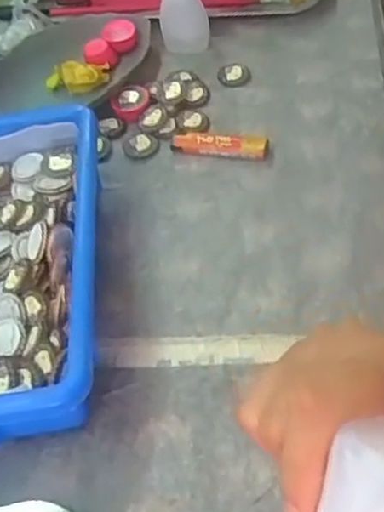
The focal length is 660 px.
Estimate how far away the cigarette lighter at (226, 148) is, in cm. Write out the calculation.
Edge pixels: (171, 141), (269, 150)
Physical size ~ 8.0 cm
Apparent size = sqrt((269 - 171)**2 + (150 - 141)**2) = 98 px
Distance = focal length * physical size / apparent size = 660 * 8.0 / 98 = 53.9 cm
